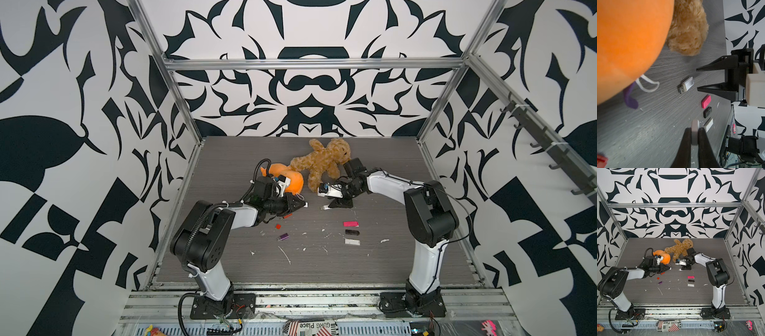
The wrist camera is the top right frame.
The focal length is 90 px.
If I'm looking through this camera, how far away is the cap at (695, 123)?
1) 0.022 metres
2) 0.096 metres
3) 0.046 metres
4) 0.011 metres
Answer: 2
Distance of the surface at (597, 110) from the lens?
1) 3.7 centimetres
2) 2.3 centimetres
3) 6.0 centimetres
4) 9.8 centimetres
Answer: 4
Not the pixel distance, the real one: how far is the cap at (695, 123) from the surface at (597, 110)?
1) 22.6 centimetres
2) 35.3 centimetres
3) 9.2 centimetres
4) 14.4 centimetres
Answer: 3
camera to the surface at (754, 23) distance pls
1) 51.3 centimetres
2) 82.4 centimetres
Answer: 1
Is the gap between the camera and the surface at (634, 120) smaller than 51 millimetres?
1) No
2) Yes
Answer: 1
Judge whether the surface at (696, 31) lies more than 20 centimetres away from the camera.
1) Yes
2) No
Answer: 2
